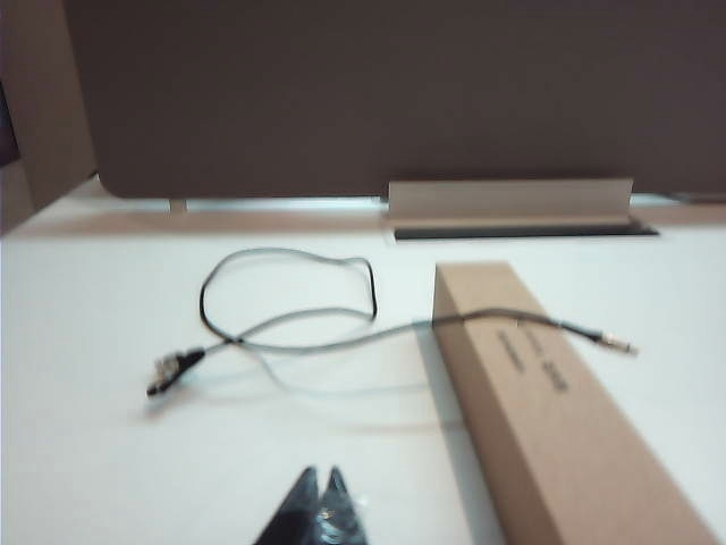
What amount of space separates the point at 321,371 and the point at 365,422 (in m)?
0.07

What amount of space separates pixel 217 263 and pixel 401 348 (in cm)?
27.3

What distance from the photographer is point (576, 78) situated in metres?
0.72

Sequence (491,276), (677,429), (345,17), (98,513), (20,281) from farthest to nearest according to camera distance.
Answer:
(345,17) > (20,281) > (491,276) > (677,429) > (98,513)

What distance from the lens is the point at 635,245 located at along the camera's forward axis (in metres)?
0.68

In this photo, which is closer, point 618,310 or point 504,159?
point 618,310

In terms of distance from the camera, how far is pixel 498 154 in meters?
0.77

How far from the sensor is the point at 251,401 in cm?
38.9

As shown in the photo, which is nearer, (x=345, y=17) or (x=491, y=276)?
(x=491, y=276)

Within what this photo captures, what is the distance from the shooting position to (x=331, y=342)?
46.3 centimetres

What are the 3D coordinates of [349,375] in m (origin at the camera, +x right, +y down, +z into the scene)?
(-0.019, 0.083, 0.419)

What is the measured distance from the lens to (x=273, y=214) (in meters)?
0.78

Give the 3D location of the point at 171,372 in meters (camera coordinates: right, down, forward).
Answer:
(-0.157, 0.077, 0.403)

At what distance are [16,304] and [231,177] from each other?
0.33m

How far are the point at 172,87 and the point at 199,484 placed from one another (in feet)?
1.81

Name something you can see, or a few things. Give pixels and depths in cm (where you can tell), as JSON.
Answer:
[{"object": "black charging cable", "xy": [295, 312]}, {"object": "brown cardboard box", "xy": [557, 421], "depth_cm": 27.3}]

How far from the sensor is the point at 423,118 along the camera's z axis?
2.403ft

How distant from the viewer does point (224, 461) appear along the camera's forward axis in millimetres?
335
